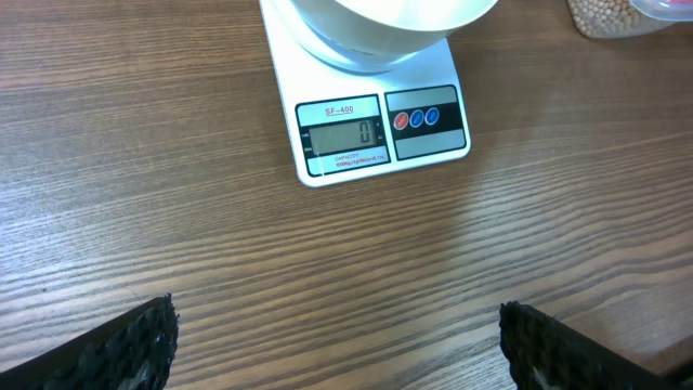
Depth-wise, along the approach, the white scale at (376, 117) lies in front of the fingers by 20.4 cm.
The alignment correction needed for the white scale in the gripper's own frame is 2.3 cm right and 0.6 cm up.
